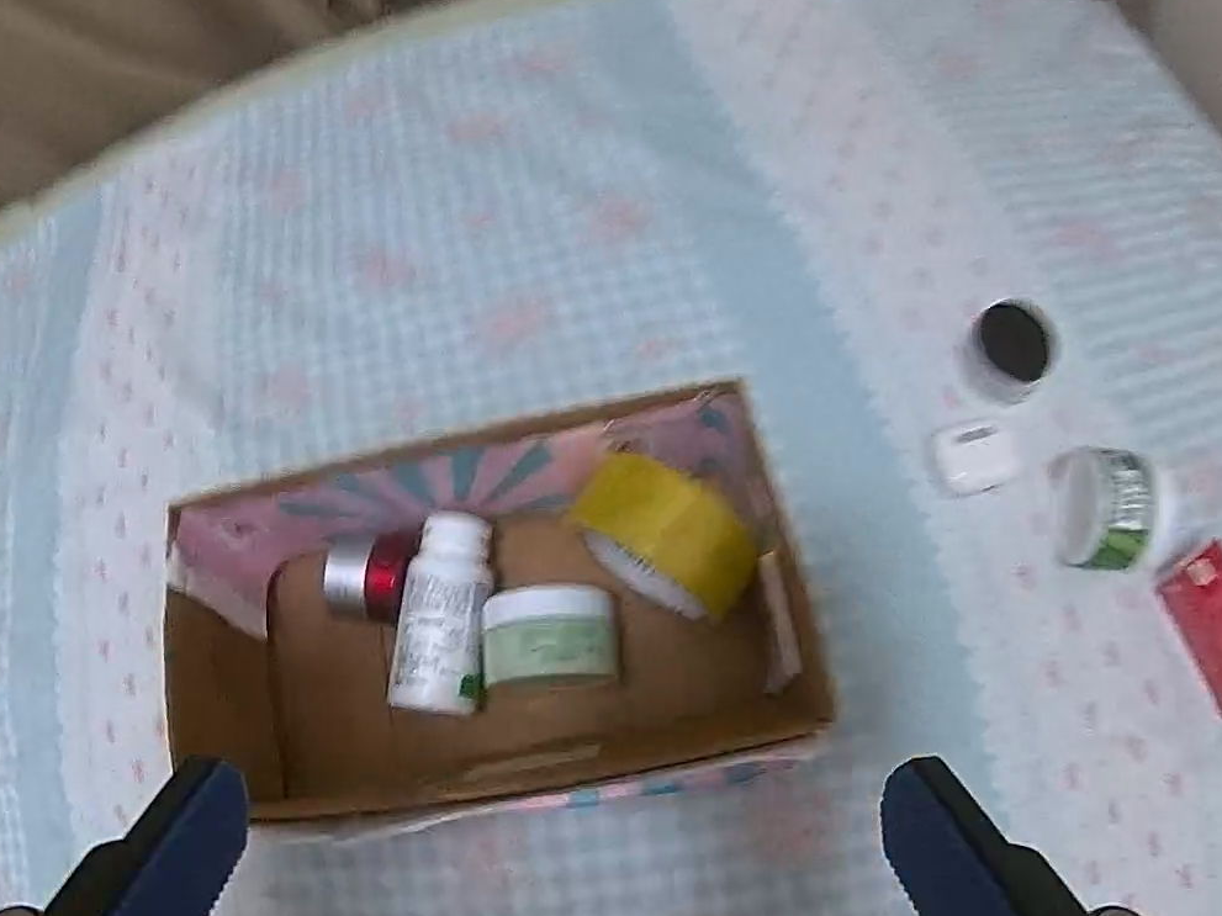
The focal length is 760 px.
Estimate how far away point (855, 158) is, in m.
0.47
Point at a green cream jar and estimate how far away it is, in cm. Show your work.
Pixel: (549, 636)
Endpoints: (482, 642), (616, 630)
Size in the image = √((616 - 482)² + (642 - 630)²) = 135 px
Actual size ≈ 6.7 cm
Distance = focal length · actual size / size in the image = 760 · 6.7 / 135 = 37.7 cm
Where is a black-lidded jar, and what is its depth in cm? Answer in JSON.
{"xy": [1010, 349], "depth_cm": 38.0}
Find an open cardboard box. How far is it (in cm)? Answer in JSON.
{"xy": [789, 693], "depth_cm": 33.8}
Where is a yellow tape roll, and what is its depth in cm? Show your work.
Pixel: (666, 525)
Endpoints: (590, 476), (746, 591)
Size in the image = √((746 - 590)² + (591 - 476)²) = 194 px
Actual size ≈ 9.1 cm
Distance = focal length · actual size / size in the image = 760 · 9.1 / 194 = 35.6 cm
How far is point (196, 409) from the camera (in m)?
0.51
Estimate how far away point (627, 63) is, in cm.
53.2
